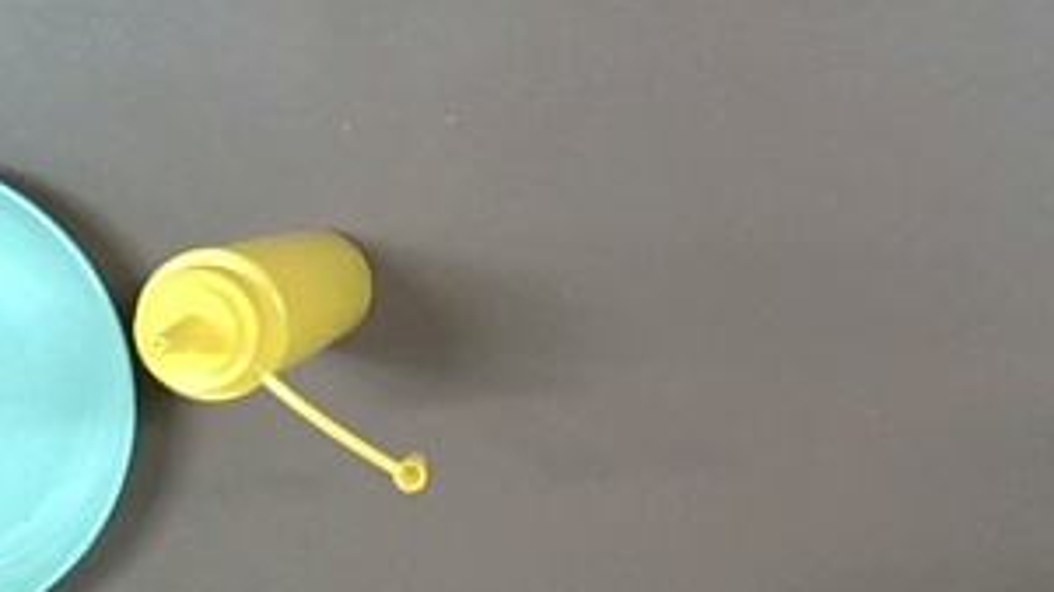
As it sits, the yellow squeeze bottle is 6.0 inches tall.
